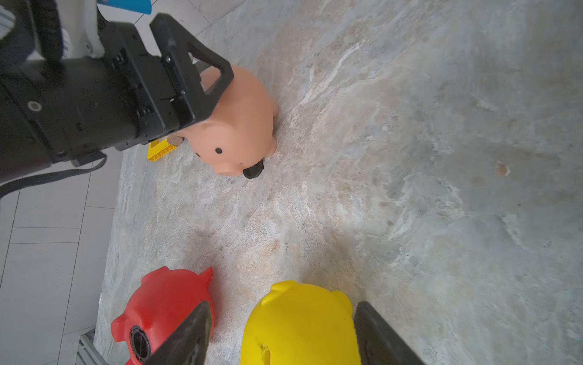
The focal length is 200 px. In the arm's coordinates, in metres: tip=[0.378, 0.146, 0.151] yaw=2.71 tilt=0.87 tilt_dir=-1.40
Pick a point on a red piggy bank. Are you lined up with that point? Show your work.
Red piggy bank: at (171, 292)
Going straight down, the gripper lands at: (358, 274)
Gap right in the image ≈ -0.213 m
Gap up in the image ≈ -0.029 m
Image right, in the arm's axes = (cos(yaw), sin(yaw)) = (cos(2.71), sin(2.71)) = (-0.908, 0.418)
Image up, in the arm's axes = (-sin(yaw), cos(yaw)) = (-0.418, -0.908)
Move = gap right · image right + gap up · image up = -0.213 · (-0.908, 0.418) + (-0.029) · (-0.418, -0.908) = (0.206, -0.063) m
Target = tip + move = (0.378, 0.146) + (0.206, -0.063) = (0.584, 0.083) m
Distance to move = √(0.206² + (-0.063)²) = 0.215 m
Lined up (within 0.02 m)? 0.215 ≥ 0.02, so no
